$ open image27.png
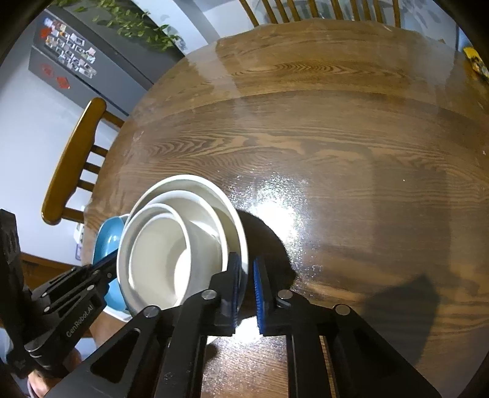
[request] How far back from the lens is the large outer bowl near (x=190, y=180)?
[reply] 14.2 centimeters
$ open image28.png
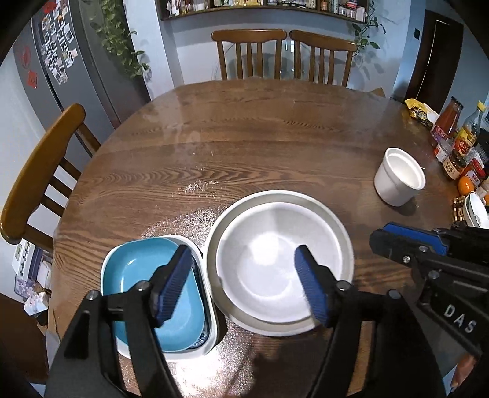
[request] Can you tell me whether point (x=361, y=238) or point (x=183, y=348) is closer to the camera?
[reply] point (x=183, y=348)
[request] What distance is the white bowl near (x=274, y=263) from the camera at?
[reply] 18.5 centimeters
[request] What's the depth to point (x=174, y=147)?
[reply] 33.3 centimeters
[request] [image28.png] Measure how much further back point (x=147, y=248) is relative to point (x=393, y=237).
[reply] 10.3 centimeters
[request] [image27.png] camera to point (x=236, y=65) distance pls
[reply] 27.8 centimeters
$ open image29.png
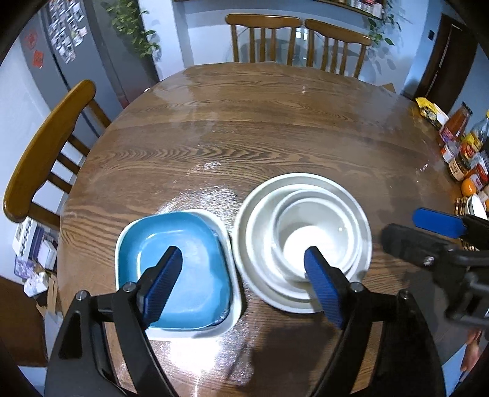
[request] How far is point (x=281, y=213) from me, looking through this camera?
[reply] 16.5 centimeters
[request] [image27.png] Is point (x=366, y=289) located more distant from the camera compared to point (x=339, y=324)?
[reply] yes
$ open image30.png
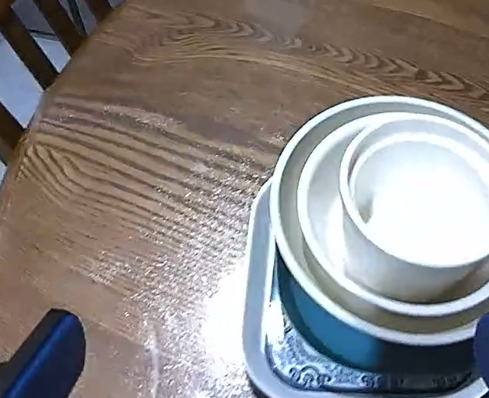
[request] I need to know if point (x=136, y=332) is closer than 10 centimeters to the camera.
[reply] no
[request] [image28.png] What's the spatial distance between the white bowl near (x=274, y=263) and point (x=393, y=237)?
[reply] 12.1 centimeters
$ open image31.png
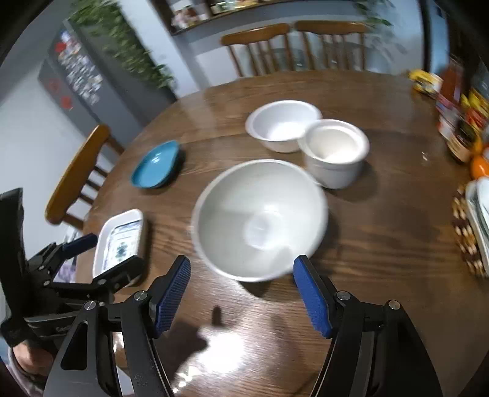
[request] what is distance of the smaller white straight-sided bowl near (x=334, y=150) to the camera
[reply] 23.5 centimeters
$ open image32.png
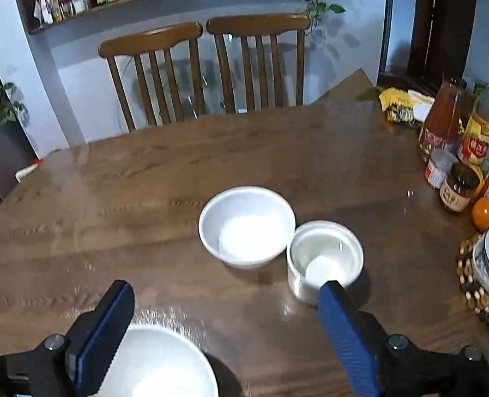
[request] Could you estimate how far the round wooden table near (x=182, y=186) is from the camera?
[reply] 46.4 centimeters
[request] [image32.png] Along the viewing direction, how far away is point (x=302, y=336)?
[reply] 28.1 centimeters
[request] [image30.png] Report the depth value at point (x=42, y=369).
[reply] 9.1 centimeters
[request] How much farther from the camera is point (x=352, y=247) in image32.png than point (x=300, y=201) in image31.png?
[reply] 9.0 centimeters
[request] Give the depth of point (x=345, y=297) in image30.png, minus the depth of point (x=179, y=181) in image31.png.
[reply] -16.4 centimeters
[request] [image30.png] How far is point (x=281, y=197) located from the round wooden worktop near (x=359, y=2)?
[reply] 28.4 centimeters
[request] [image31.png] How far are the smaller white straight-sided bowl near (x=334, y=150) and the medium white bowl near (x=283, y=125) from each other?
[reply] 12.2 centimeters
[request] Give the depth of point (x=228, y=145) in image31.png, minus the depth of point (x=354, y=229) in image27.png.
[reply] 22.8 centimeters
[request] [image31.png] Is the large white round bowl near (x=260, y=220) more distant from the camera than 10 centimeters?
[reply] yes
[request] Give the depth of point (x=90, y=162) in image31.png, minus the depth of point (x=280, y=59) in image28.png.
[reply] -34.3 centimeters
